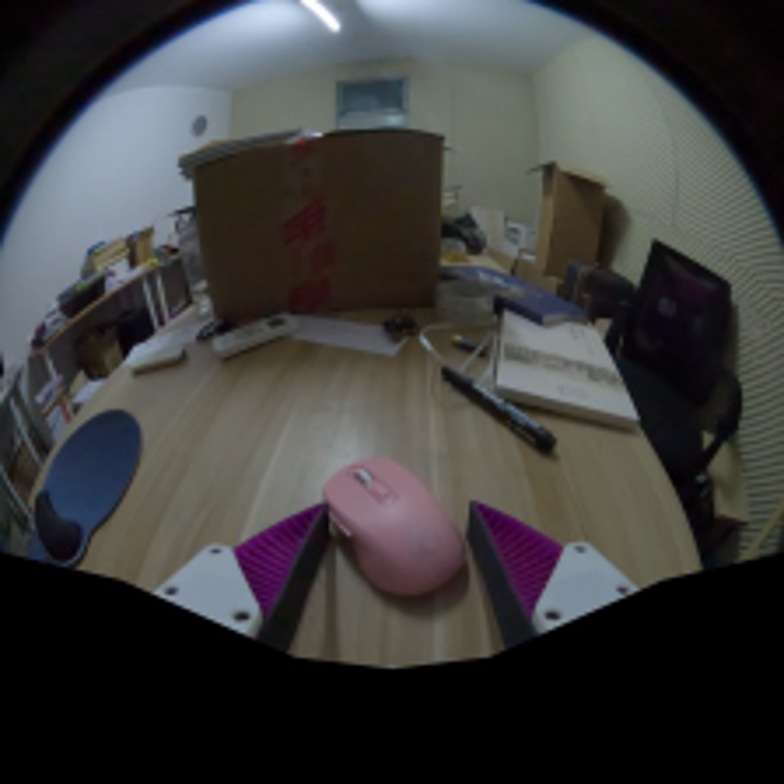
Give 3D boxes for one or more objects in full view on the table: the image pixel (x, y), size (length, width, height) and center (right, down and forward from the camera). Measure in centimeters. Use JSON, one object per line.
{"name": "pink computer mouse", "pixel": [404, 540], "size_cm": [9.6, 5.9, 3.7], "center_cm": [-0.1, 8.5, 17.7]}

